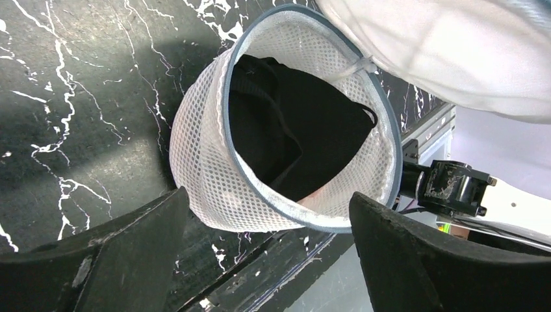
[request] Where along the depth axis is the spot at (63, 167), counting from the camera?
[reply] approx. 0.21 m
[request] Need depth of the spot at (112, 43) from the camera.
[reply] approx. 0.21 m
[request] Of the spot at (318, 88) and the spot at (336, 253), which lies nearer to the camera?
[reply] the spot at (318, 88)
